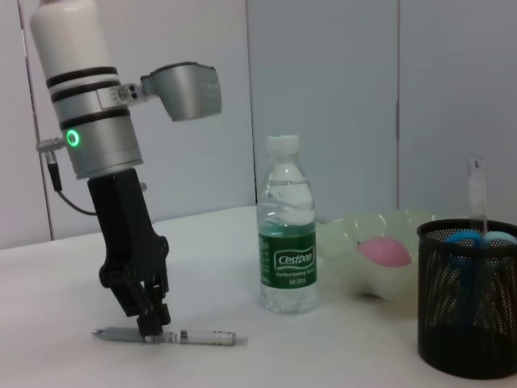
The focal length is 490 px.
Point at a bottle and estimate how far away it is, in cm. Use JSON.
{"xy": [286, 224], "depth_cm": 47.2}
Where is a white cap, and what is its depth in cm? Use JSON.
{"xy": [283, 145], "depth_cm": 47.2}
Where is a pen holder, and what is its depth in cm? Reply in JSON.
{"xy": [467, 282], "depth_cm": 35.8}
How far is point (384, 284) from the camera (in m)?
0.484
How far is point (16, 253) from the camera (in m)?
0.766
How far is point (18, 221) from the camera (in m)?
0.804
